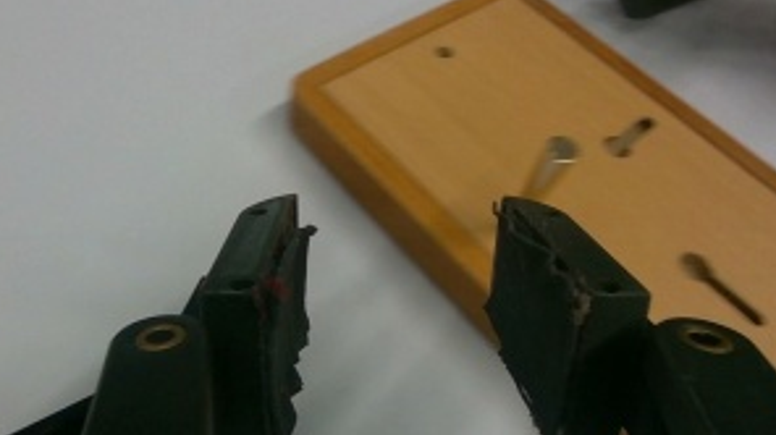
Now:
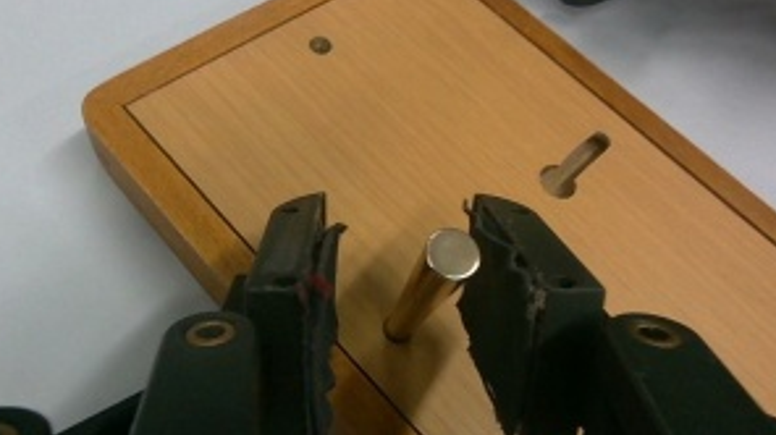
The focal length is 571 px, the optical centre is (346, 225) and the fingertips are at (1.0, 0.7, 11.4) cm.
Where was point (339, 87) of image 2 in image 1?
[461, 81]
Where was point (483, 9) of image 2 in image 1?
[558, 31]
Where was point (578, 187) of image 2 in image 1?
[632, 151]
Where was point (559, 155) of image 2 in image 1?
[617, 130]
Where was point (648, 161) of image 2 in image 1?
[685, 137]
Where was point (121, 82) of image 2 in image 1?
[314, 71]
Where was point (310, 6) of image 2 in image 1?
[435, 26]
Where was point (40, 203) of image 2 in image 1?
[252, 152]
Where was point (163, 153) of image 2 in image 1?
[352, 118]
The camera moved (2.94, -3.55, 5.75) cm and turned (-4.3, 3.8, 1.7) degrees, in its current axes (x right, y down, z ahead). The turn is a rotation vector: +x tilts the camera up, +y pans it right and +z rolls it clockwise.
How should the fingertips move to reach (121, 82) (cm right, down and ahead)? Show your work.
Match in image 1: (314, 71)
Lens distortion: small
Corrected for the turn = (314, 71) rotated by (4.3, -3.8, -1.7) degrees = (269, 24)
Disparity in x = 269 − 121 = 148 px
Pixels from centre = 269 − 346 = -77 px
Depth = (focal length × move right − pixels from centre × move ahead) / disparity = (571 × 2.94 − (-77) × 5.75) / 148 = (1678.74 − (-442.75)) / 148 = 2121.49 / 148 = 14.3 cm
Right of the camera = (x − centre x) × depth / focal length = (121 − 346) × 14.3 / 571 = -5.6 cm
Down from the camera = (y − centre y) × depth / focal length = (82 − 225) × 14.3 / 571 = -3.6 cm
From the fingertips = (right, down, depth) − fingertips = (-5.6, -3.6, 14.3) − (1.0, 0.7, 11.4) = (-6.6, -4.3, 2.9) cm
Is that point where the fingertips would close? no
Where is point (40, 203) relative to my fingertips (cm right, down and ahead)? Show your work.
Match in image 1: (252, 152)
Lens distortion: small
Corrected for the turn = (252, 152) rotated by (4.3, -3.8, -1.7) degrees = (208, 110)
Disparity in x = 208 − 40 = 168 px
Pixels from centre = 208 − 346 = -138 px
Depth = (focal length × move right − pixels from centre × move ahead) / disparity = (571 × 2.94 − (-138) × 5.75) / 168 = (1678.74 − (-793.5)) / 168 = 2472.24 / 168 = 14.7 cm
Right of the camera = (x − centre x) × depth / focal length = (40 − 346) × 14.7 / 571 = -7.9 cm
Down from the camera = (y − centre y) × depth / focal length = (203 − 225) × 14.7 / 571 = -0.6 cm
From the fingertips = (right, down, depth) − fingertips = (-7.9, -0.6, 14.7) − (1.0, 0.7, 11.4) = (-8.9, -1.3, 3.3) cm
Is that point where the fingertips would close? no
